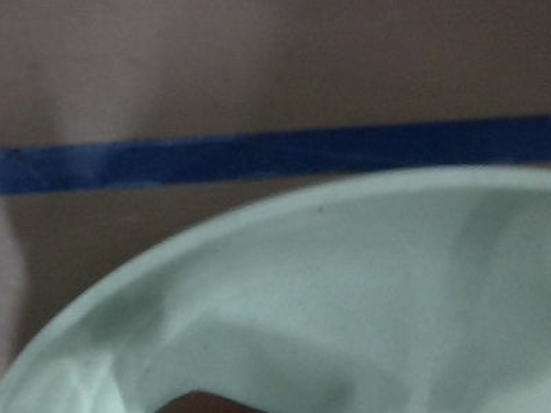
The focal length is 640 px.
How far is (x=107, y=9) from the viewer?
0.363 feet

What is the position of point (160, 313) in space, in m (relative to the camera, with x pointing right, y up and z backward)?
(-0.025, -0.023, -0.136)

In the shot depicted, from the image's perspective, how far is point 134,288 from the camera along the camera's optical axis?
0.12 meters

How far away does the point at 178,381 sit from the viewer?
5.90 inches

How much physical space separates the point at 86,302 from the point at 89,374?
0.04 meters

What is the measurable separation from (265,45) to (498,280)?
0.07m

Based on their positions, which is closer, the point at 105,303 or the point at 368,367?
the point at 105,303

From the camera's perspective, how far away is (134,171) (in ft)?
0.41

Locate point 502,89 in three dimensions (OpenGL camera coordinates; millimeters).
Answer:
(41, 21, -122)

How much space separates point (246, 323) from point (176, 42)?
0.206ft

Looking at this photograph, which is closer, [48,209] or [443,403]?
[48,209]

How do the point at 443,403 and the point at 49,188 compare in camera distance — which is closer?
the point at 49,188

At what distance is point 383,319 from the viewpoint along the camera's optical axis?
14.4 centimetres

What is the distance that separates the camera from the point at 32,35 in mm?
112

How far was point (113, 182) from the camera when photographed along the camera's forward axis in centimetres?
12.6

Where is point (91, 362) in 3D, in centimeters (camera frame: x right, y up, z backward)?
(-4.1, -3.5, -13.9)

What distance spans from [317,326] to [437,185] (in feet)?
0.18

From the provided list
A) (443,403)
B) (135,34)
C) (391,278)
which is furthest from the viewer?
(443,403)

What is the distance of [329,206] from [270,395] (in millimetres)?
59

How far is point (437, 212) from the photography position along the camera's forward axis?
123mm

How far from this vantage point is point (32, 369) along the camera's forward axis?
0.387 feet

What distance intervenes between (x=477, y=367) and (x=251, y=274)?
0.200ft

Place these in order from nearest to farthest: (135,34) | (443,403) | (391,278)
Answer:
(135,34) < (391,278) < (443,403)
